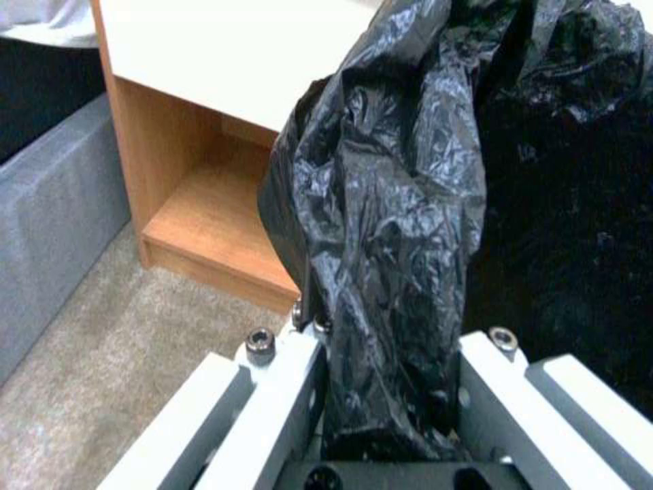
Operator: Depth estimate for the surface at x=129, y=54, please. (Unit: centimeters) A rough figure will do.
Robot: 42 centimeters
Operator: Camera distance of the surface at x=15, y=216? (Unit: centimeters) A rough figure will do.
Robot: 42 centimeters
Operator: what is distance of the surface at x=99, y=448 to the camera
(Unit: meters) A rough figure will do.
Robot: 0.43 meters
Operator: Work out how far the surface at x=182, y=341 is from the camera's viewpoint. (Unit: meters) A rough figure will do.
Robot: 0.54 meters
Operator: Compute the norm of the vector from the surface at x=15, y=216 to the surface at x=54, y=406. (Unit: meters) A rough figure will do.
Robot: 0.20 meters
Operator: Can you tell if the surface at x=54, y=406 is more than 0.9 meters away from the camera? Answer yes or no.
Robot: no
